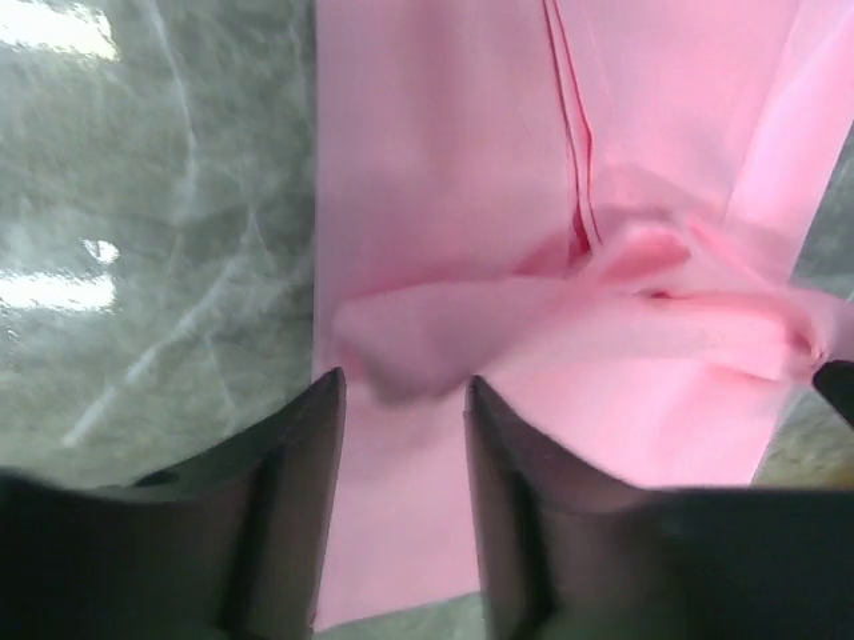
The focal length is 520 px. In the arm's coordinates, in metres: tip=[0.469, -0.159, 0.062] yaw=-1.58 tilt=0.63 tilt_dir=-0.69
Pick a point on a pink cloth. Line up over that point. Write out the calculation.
Pink cloth: at (570, 190)
Going straight down, the gripper lands at: (368, 340)
Error right in the image ≈ 0.082 m
Error up in the image ≈ 0.044 m
Image right, in the arm's axes = (cos(yaw), sin(yaw)) = (cos(-1.58), sin(-1.58)) = (-0.009, -1.000)
Image up, in the arm's axes = (-sin(yaw), cos(yaw)) = (1.000, -0.009)
Move = error right · image right + error up · image up = 0.082 · (-0.009, -1.000) + 0.044 · (1.000, -0.009) = (0.043, -0.082) m
Target = tip + move = (0.469, -0.159) + (0.043, -0.082) = (0.512, -0.241) m
Distance to move = √(0.043² + (-0.082)²) = 0.093 m
Already lined up (within 0.02 m)? 0.093 ≥ 0.02, so no
